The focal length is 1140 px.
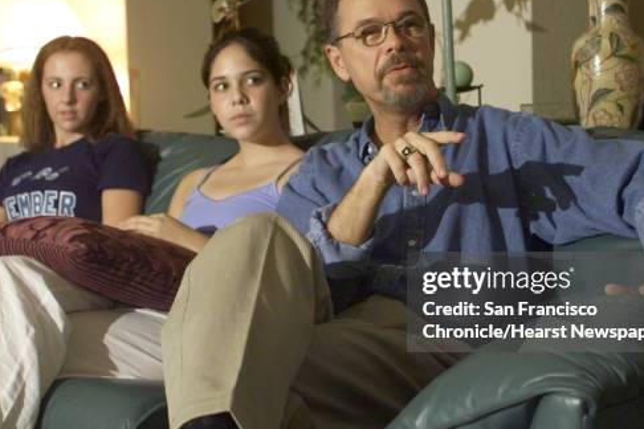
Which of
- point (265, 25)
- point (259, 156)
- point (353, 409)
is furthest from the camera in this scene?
point (265, 25)

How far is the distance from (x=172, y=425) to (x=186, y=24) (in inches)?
145

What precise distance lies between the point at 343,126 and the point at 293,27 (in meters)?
0.67

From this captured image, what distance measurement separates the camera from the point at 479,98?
108 inches

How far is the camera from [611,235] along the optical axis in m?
1.82

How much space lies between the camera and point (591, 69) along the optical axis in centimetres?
223

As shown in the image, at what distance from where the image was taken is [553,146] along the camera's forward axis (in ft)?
6.09

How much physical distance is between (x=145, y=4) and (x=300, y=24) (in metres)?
1.25

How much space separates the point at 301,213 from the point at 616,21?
29.1 inches

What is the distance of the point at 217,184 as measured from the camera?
251cm

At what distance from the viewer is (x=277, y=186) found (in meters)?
2.37

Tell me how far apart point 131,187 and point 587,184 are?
49.5 inches

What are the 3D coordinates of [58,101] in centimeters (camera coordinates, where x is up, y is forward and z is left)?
(28, 281, 65)

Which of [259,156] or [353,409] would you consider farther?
[259,156]

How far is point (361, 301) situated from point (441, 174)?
0.38m

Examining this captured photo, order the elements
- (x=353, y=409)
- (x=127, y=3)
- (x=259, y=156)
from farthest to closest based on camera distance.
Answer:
1. (x=127, y=3)
2. (x=259, y=156)
3. (x=353, y=409)

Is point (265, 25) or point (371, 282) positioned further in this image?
point (265, 25)

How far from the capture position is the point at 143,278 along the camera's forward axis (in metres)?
1.96

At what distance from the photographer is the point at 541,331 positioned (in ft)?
4.63

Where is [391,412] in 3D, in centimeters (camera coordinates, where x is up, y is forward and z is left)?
(-29, 169, -10)

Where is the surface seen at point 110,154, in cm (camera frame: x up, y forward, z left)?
(15, 276, 51)

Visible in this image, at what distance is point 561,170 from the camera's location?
6.04 ft

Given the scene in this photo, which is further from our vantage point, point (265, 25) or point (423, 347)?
point (265, 25)
